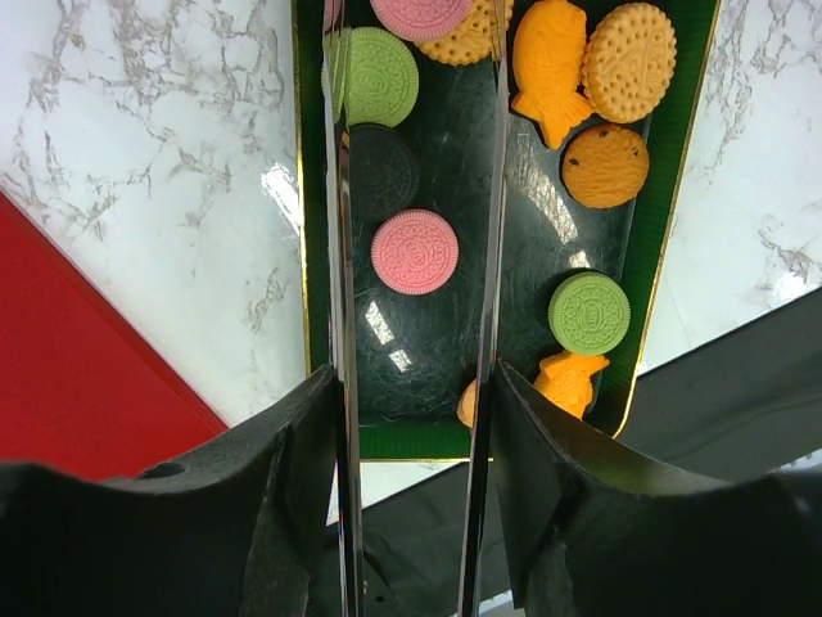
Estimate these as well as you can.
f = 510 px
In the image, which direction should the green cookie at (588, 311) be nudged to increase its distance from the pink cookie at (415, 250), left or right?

right

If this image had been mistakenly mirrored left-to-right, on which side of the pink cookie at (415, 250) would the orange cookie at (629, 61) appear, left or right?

left

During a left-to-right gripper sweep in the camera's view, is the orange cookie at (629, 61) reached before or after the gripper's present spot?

after

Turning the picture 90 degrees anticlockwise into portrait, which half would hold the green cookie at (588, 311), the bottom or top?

top

